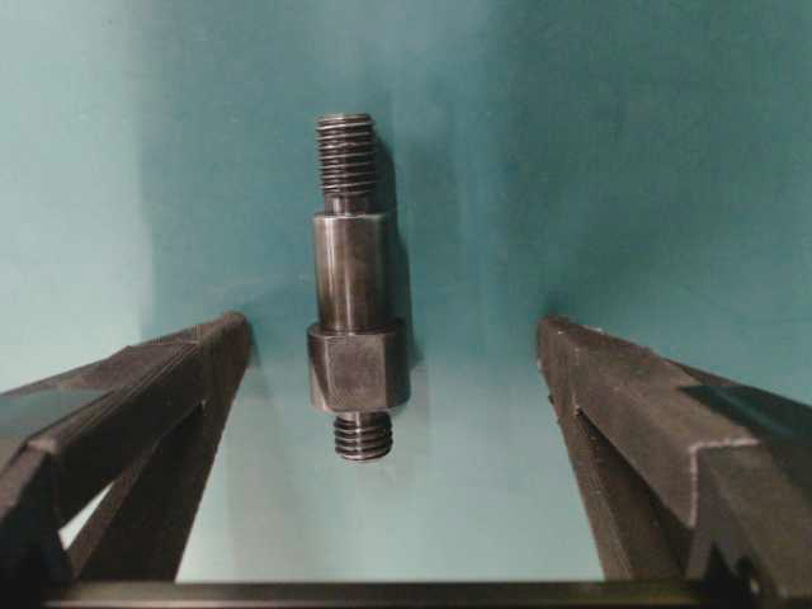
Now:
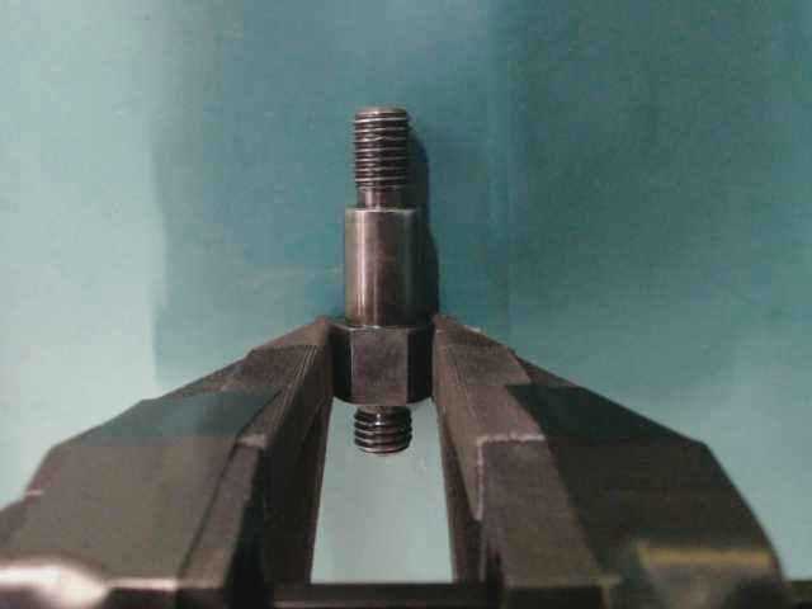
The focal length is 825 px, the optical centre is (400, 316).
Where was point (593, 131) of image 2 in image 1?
[560, 136]
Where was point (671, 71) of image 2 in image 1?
[637, 77]
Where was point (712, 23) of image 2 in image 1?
[676, 30]
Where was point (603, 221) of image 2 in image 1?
[571, 226]
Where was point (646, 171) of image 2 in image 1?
[613, 176]
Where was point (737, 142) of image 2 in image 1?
[702, 147]
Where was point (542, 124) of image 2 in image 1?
[510, 130]
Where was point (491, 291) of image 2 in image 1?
[461, 296]
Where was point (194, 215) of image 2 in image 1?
[160, 221]
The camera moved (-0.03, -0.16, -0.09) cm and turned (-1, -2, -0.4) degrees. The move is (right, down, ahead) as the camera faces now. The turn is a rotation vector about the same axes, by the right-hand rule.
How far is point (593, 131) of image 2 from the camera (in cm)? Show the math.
Same point in image 1: (560, 136)
Lens distortion: small
With the camera's turn undone = (560, 136) rotated by (1, 2, 0.4) degrees = (592, 121)
Parallax in y = 121 - 131 = -10 px
Pixels from centre = 121 - 316 = -195 px
Depth = (focal length · move down - pixels from centre · move ahead) / parallax = (825 · (-0.16) - (-195) · (-0.09)) / (-10) = (-132 - 17.55) / (-10) = -149.55 / (-10) = 15.0 cm
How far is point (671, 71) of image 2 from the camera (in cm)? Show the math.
Same point in image 1: (637, 77)
Lens distortion: small
With the camera's turn undone = (637, 77) rotated by (1, 2, 0.4) degrees = (672, 60)
Parallax in y = 60 - 71 = -11 px
Pixels from centre = 60 - 316 = -256 px
Depth = (focal length · move down - pixels from centre · move ahead) / parallax = (825 · (-0.16) - (-256) · (-0.09)) / (-11) = (-132 - 23.04) / (-11) = -155.04 / (-11) = 14.1 cm
